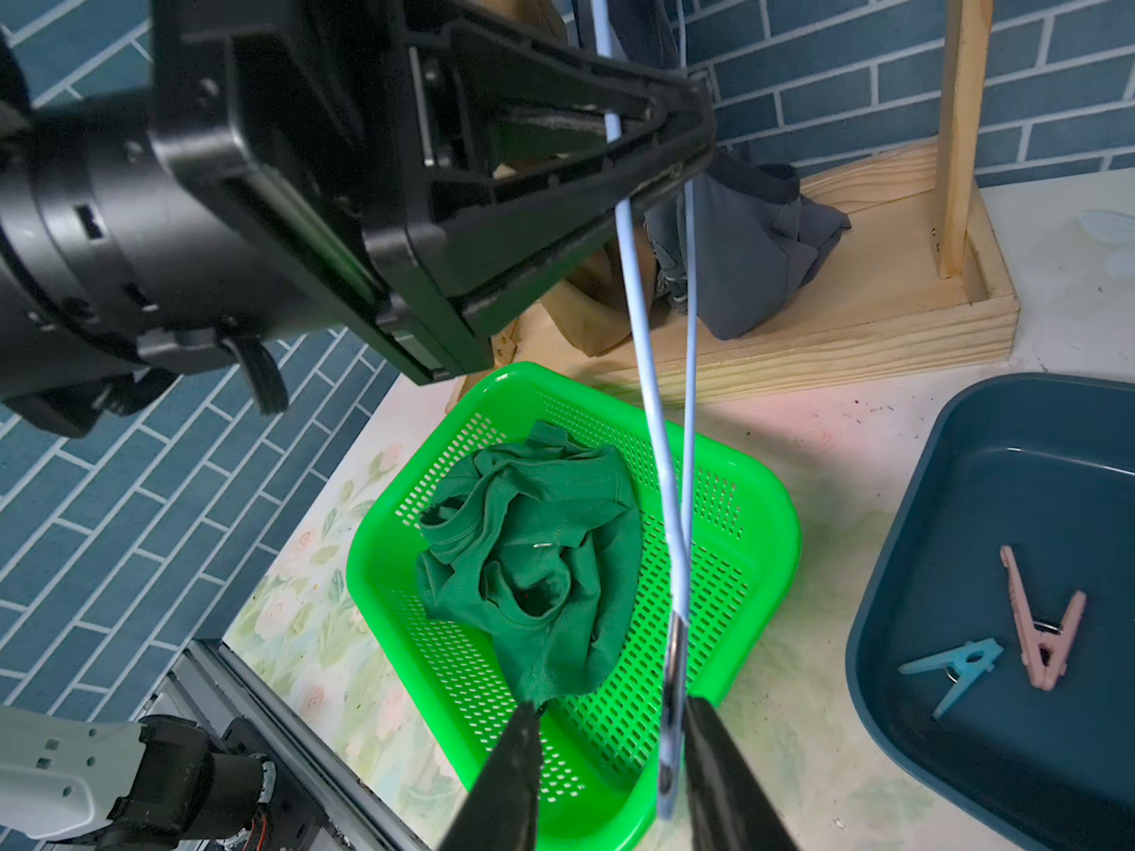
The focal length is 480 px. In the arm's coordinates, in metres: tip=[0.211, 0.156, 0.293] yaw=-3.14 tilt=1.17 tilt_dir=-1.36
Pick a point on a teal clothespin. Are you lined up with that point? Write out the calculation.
Teal clothespin: pixel (954, 665)
Spot straight below the gripper: (802, 808)
Gap right in the picture ≈ 0.105 m
Gap up in the picture ≈ 0.065 m
Picture right, in the arm's axes = (cos(yaw), sin(yaw)) = (cos(-3.14), sin(-3.14)) = (-1.000, -0.002)
Picture up, in the arm's axes = (-sin(yaw), cos(yaw)) = (0.002, -1.000)
Move = gap right * picture right + gap up * picture up = 0.105 * (-1.000, -0.002) + 0.065 * (0.002, -1.000) = (-0.105, -0.065) m
Target = tip + move = (0.211, 0.156) + (-0.105, -0.065) = (0.106, 0.091) m
Length of the move = sqrt((-0.105)^2 + (-0.065)^2) = 0.123 m
Lined up (within 0.02 m)? 0.123 >= 0.02, so no
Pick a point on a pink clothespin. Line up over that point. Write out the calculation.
Pink clothespin: pixel (1043, 630)
Spot straight below the gripper: (802, 808)
Gap right in the picture ≈ 0.158 m
Gap up in the picture ≈ 0.080 m
Picture right, in the arm's axes = (cos(yaw), sin(yaw)) = (cos(-3.14), sin(-3.14)) = (-1.000, -0.002)
Picture up, in the arm's axes = (-sin(yaw), cos(yaw)) = (0.002, -1.000)
Move = gap right * picture right + gap up * picture up = 0.158 * (-1.000, -0.002) + 0.080 * (0.002, -1.000) = (-0.158, -0.080) m
Target = tip + move = (0.211, 0.156) + (-0.158, -0.080) = (0.053, 0.076) m
Length of the move = sqrt((-0.158)^2 + (-0.080)^2) = 0.177 m
Lined up before moving (within 0.02 m)? 0.177 >= 0.02, so no
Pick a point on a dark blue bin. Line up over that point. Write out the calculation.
Dark blue bin: pixel (872, 594)
Spot straight below the gripper: (802, 808)
Gap right in the picture ≈ 0.070 m
Gap up in the picture ≈ 0.091 m
Picture right, in the arm's axes = (cos(yaw), sin(yaw)) = (cos(-3.14), sin(-3.14)) = (-1.000, -0.002)
Picture up, in the arm's axes = (-sin(yaw), cos(yaw)) = (0.002, -1.000)
Move = gap right * picture right + gap up * picture up = 0.070 * (-1.000, -0.002) + 0.091 * (0.002, -1.000) = (-0.070, -0.091) m
Target = tip + move = (0.211, 0.156) + (-0.070, -0.091) = (0.141, 0.065) m
Length of the move = sqrt((-0.070)^2 + (-0.091)^2) = 0.115 m
Lined up before moving (within 0.02 m)? 0.115 >= 0.02, so no
